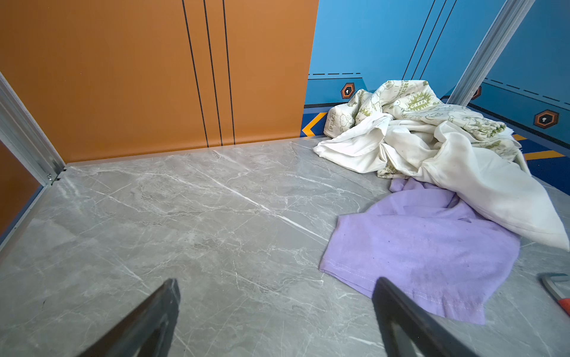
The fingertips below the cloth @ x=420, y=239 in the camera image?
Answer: Yes.
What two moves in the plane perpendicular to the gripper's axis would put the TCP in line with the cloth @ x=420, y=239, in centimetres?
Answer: It's 24.1 cm to the right and 15.3 cm down in the gripper's frame.
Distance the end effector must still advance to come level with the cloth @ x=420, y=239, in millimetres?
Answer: Roughly 189 mm.
